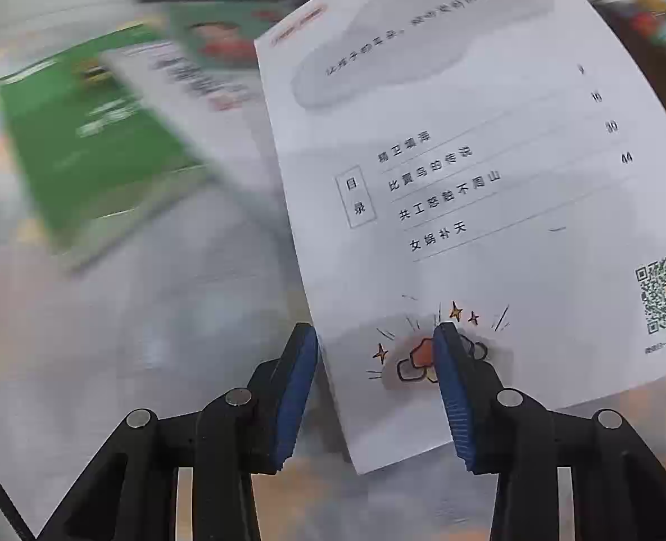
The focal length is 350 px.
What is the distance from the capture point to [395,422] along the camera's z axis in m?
0.110

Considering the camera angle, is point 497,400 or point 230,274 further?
point 230,274

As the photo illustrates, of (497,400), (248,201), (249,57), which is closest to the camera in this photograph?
(497,400)

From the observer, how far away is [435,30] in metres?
0.113

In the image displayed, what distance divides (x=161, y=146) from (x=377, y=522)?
0.204 m

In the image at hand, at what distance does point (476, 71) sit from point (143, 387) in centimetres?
17.6

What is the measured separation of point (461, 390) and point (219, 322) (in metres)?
0.095

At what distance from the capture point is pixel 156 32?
0.232 m

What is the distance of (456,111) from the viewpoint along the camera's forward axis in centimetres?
11.2

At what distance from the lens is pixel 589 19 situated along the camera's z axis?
0.077 metres

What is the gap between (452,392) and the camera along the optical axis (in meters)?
0.083

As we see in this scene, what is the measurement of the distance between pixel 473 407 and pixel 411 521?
0.256 feet

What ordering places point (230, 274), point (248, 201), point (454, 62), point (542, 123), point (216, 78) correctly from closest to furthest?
point (542, 123) < point (454, 62) < point (230, 274) < point (248, 201) < point (216, 78)

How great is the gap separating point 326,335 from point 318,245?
0.036 m

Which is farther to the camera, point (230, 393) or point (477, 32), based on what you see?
point (477, 32)

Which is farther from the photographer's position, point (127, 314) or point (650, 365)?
point (127, 314)

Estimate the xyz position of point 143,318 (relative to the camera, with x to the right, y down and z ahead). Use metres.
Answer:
(-0.077, 0.020, 0.123)

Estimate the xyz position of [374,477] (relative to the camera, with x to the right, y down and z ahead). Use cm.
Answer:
(1.4, 8.1, 11.6)

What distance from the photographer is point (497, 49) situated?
0.338 ft

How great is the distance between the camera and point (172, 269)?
137 mm

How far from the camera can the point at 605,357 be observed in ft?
0.278

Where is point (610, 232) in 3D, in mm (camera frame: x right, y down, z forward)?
(83, -10, 79)

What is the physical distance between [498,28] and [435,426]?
152 millimetres
